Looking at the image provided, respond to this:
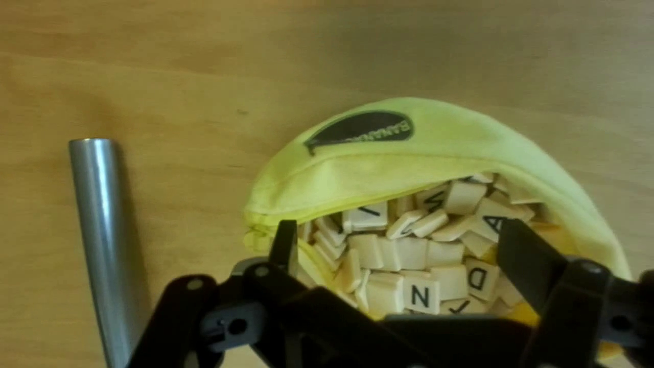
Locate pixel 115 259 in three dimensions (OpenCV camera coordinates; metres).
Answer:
(-0.120, 0.041, 0.210)

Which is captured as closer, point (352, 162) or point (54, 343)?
point (352, 162)

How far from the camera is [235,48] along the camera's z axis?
0.20 meters

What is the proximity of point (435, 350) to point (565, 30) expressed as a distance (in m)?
0.18

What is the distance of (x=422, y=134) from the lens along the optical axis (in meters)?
0.17

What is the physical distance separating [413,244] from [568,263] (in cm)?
8.8

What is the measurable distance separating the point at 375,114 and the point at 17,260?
0.24m

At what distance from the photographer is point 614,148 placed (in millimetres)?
196

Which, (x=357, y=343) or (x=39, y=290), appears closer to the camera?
(x=357, y=343)

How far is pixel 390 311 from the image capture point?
203mm

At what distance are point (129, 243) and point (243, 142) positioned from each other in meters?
0.09

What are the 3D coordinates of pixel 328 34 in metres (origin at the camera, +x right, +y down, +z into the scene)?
(0.000, -0.080, 0.198)

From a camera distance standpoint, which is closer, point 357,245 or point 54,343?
point 357,245

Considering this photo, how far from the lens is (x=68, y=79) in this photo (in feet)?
0.71

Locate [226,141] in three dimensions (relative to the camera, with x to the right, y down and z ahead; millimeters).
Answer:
(-59, -26, 214)

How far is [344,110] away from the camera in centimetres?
20.5

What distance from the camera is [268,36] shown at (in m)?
0.20

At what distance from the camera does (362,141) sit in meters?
0.17

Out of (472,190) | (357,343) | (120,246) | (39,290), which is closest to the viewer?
(357,343)

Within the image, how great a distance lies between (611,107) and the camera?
0.630 ft

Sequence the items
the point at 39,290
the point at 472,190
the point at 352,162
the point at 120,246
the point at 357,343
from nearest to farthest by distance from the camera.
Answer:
the point at 357,343 < the point at 352,162 < the point at 472,190 < the point at 120,246 < the point at 39,290

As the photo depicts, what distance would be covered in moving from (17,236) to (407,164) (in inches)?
9.75

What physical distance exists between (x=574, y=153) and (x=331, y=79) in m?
0.13
